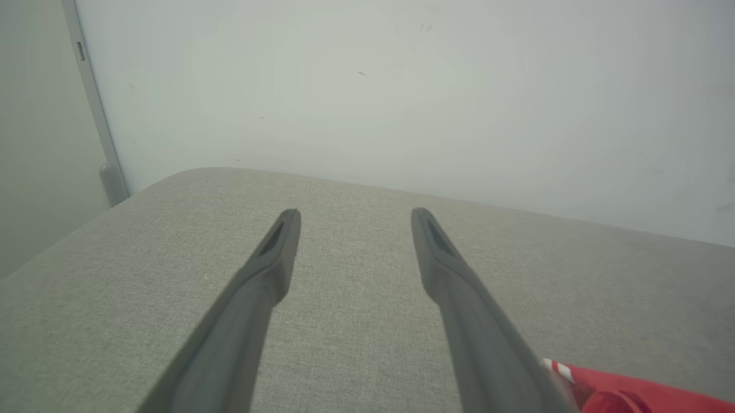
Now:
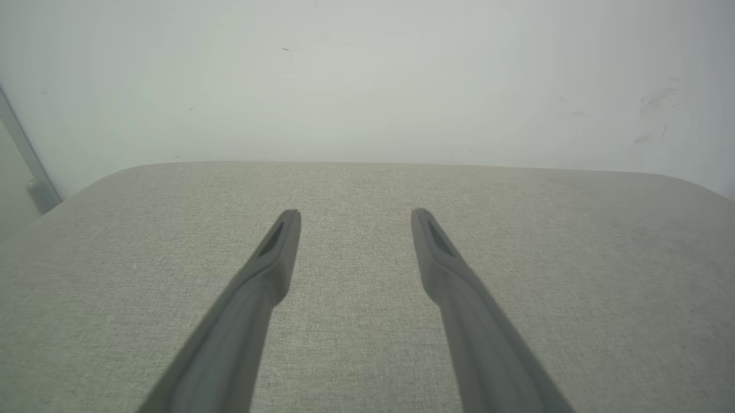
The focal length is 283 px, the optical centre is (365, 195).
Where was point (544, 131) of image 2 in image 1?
[615, 184]
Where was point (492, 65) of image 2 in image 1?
[569, 109]
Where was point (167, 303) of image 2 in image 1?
hidden
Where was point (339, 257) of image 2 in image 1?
[407, 301]
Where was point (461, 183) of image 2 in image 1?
[530, 233]
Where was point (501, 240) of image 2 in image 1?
[580, 310]
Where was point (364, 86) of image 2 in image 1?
[432, 116]
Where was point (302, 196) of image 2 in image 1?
[366, 225]
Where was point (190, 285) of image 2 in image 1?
hidden
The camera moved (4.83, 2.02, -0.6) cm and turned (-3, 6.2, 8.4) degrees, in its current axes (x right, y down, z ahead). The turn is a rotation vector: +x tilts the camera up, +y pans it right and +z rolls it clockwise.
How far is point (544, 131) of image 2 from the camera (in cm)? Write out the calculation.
Same point in image 1: (615, 184)
Lens distortion: too large to triangulate
Estimated depth ≈ 65.5 cm
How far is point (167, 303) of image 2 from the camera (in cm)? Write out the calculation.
Same point in image 1: hidden, so can't triangulate
Estimated depth ≈ 22.4 cm
